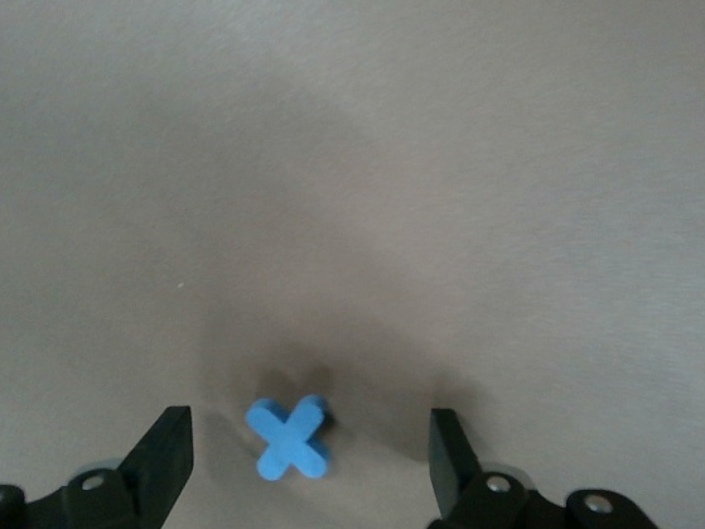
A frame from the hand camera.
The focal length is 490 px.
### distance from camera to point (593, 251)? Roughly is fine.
That's 0.14 meters.

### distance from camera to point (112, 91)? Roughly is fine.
That's 0.15 meters.

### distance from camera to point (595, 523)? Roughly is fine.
That's 0.10 meters.

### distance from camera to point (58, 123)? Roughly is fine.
That's 0.15 meters.

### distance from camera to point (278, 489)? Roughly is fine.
That's 0.16 meters.

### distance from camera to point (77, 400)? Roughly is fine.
That's 0.16 meters.

